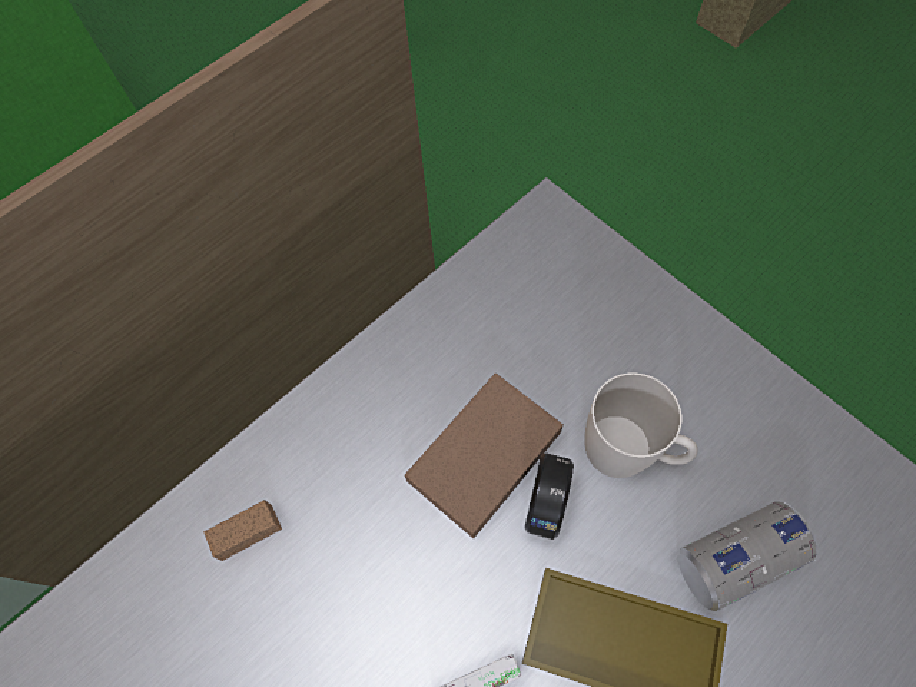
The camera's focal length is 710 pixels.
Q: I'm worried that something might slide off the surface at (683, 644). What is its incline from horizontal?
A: 0 degrees
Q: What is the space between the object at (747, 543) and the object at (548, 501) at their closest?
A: 12 cm
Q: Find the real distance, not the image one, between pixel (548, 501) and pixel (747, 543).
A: 20 cm
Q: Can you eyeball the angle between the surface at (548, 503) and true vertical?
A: 67 degrees
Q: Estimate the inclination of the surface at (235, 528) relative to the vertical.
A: 90 degrees
